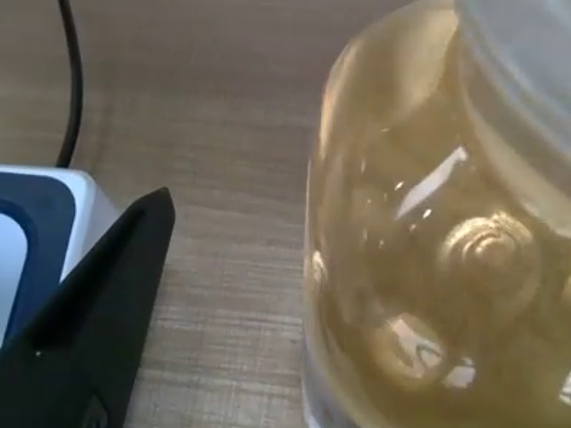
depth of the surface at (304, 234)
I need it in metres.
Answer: 0.193 m.
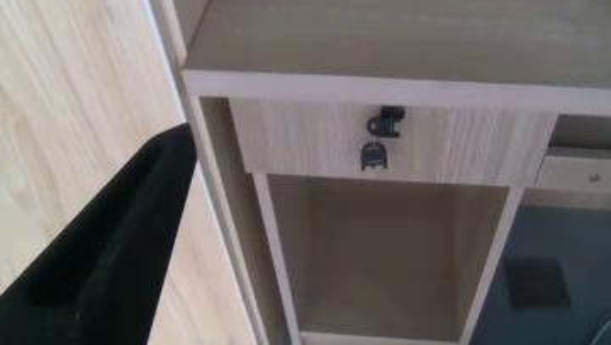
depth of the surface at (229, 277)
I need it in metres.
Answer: 0.726 m.
